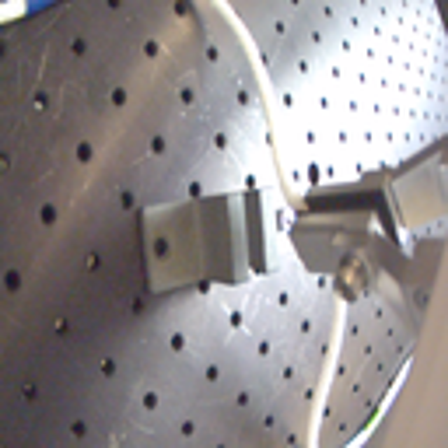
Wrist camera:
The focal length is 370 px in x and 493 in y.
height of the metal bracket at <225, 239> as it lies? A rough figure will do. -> 29 millimetres.
